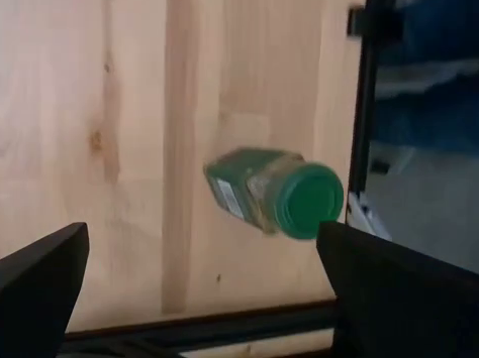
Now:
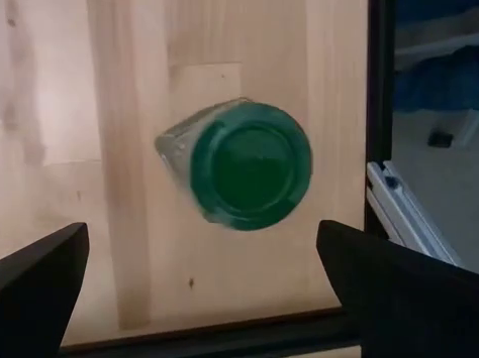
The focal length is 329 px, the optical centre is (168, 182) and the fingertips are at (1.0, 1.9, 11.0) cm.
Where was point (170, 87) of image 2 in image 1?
[219, 128]
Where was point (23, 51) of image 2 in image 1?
[114, 92]
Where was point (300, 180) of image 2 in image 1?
[336, 211]
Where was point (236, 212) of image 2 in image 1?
[296, 231]
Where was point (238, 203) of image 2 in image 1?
[301, 224]
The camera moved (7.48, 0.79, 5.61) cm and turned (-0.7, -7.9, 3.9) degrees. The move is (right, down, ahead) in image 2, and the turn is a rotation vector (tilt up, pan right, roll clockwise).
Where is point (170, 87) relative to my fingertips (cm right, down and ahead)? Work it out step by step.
In image 1: (219, 128)
Lens distortion: small
With the camera's turn undone = (219, 128) rotated by (0.7, 7.9, -3.9) degrees = (263, 117)
Shift in x = 263 - 170 = 93 px
Pixels from centre = 263 - 168 = 95 px
Depth = (focal length * move right - pixels from centre * move ahead) / shift = (329 * 7.48 - 95 * 5.61) / 93 = (2460.92 - 532.95) / 93 = 1927.97 / 93 = 20.7 cm
Right of the camera = (x - centre x) * depth / focal length = (170 - 168) * 20.7 / 329 = 0.1 cm
Down from the camera = (y - centre y) * depth / focal length = (87 - 182) * 20.7 / 329 = -6.0 cm
From the fingertips = (right, down, depth) - fingertips = (0.1, -6.0, 20.7) - (1.0, 1.9, 11.0) = (-0.9, -7.9, 9.7) cm
Between the fingers? no
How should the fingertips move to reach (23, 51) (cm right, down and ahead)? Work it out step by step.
In image 1: (114, 92)
Lens distortion: small
With the camera's turn undone = (114, 92) rotated by (0.7, 7.9, -3.9) degrees = (154, 91)
Shift in x = 154 - 23 = 131 px
Pixels from centre = 154 - 168 = -14 px
Depth = (focal length * move right - pixels from centre * move ahead) / shift = (329 * 7.48 - (-14) * 5.61) / 131 = (2460.92 - (-78.54)) / 131 = 2539.46 / 131 = 19.4 cm
Right of the camera = (x - centre x) * depth / focal length = (23 - 168) * 19.4 / 329 = -8.6 cm
Down from the camera = (y - centre y) * depth / focal length = (51 - 182) * 19.4 / 329 = -7.7 cm
From the fingertips = (right, down, depth) - fingertips = (-8.6, -7.7, 19.4) - (1.0, 1.9, 11.0) = (-9.6, -9.6, 8.4) cm
Between the fingers? no
